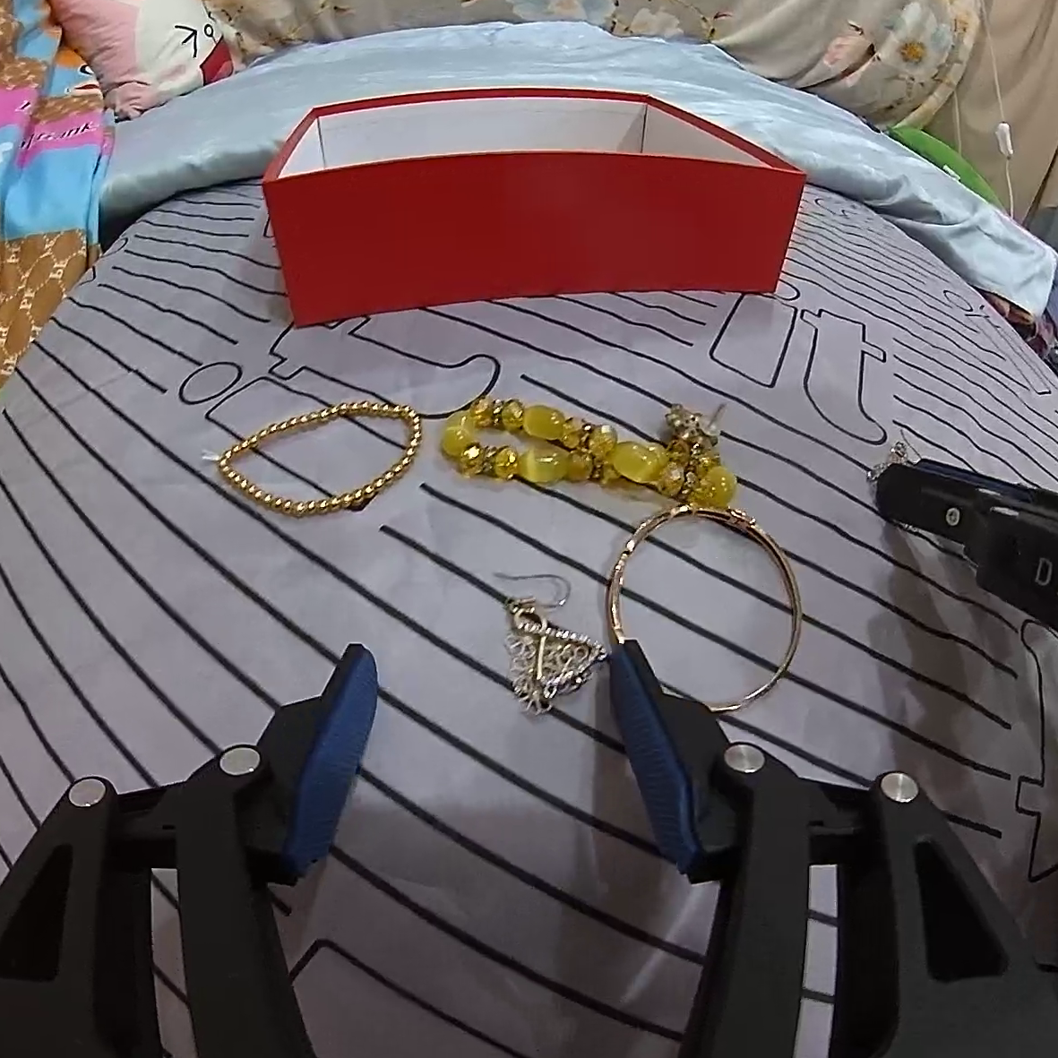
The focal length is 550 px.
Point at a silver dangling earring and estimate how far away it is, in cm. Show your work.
Pixel: (552, 661)
Endpoints: (506, 646), (585, 635)
Span in the image = √((585 − 506)² + (646 − 635)²) = 80 px
Actual span ≈ 1.9 cm
Distance from the camera = focal length × actual span ÷ span in the image = 550 × 1.9 ÷ 80 = 13.1 cm
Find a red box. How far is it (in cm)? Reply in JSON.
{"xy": [423, 200], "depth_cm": 17.6}
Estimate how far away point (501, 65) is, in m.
0.540
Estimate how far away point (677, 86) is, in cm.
50.6
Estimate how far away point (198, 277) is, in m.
0.243
